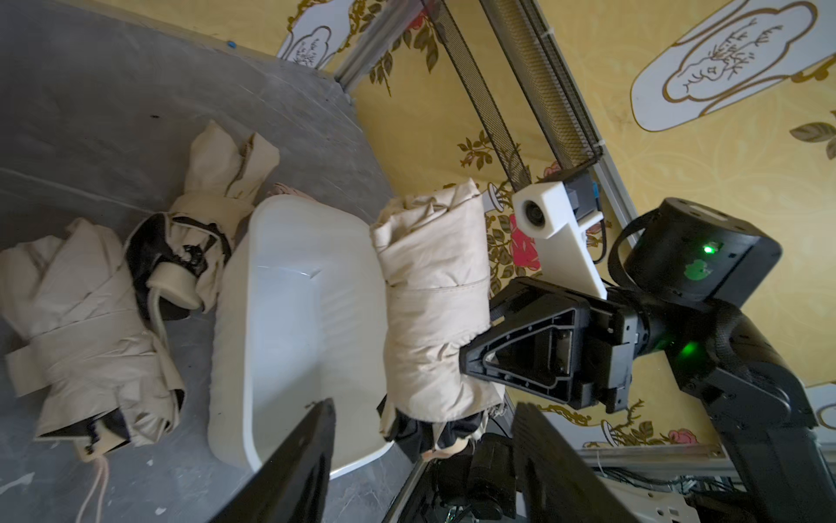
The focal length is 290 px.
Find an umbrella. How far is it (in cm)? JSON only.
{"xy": [428, 231], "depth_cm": 15.6}
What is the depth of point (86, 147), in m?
0.30
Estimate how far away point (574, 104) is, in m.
0.50
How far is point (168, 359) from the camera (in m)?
0.25
